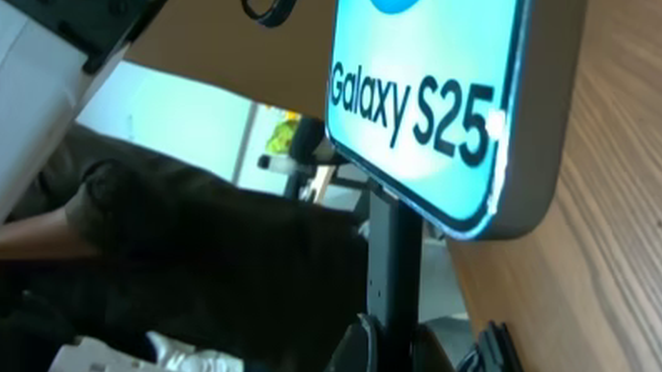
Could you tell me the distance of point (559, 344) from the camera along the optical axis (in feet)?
1.430

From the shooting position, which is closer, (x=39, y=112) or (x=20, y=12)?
(x=20, y=12)

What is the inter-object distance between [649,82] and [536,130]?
405mm

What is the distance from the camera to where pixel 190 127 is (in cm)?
255.7

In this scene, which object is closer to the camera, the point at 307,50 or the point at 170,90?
the point at 307,50

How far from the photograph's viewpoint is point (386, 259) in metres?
0.092

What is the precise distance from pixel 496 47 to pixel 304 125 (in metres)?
1.579

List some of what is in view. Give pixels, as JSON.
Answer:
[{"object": "thin black charger cable", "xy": [394, 277]}]

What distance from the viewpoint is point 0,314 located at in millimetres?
325

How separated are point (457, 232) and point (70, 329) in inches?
13.52

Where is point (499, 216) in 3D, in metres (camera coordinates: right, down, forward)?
(0.017, 0.003, 0.055)

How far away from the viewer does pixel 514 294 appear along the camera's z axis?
51.5cm

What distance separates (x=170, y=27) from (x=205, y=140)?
1.862 m

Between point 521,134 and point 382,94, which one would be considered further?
point 382,94

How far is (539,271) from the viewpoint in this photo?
0.481 metres

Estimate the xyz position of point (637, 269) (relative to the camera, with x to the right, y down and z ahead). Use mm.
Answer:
(217, 59, 364)

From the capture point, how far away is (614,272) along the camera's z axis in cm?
38.6

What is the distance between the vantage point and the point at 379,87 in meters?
0.084
